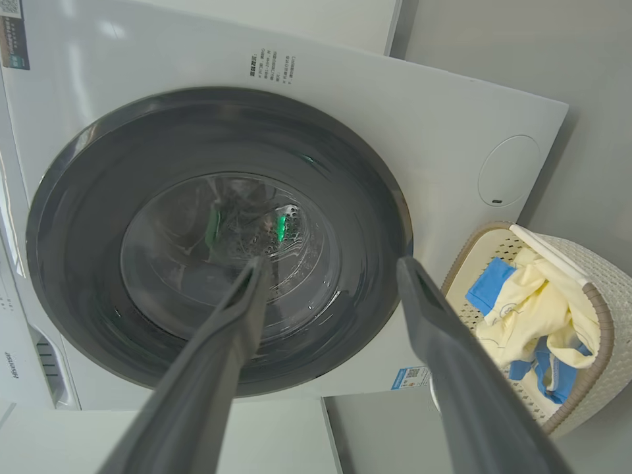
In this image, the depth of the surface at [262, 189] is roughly 16.2 in.
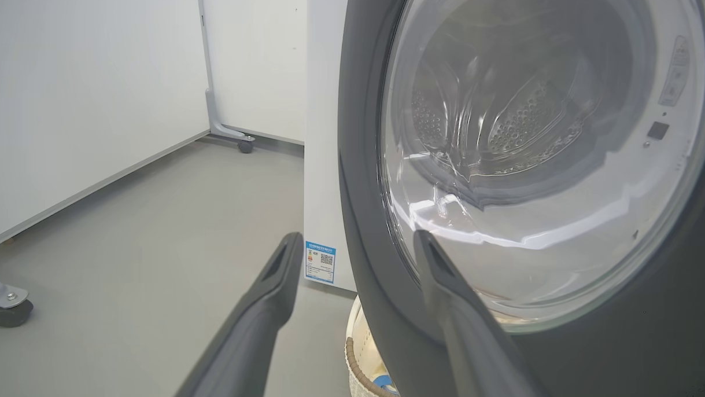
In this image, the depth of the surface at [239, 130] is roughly 41.4 in.
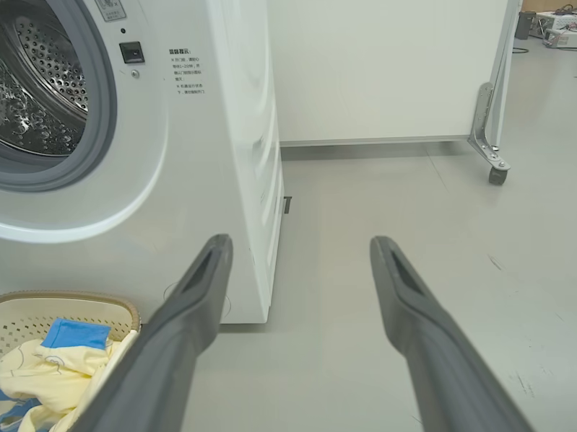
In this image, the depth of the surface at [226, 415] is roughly 18.7 in.
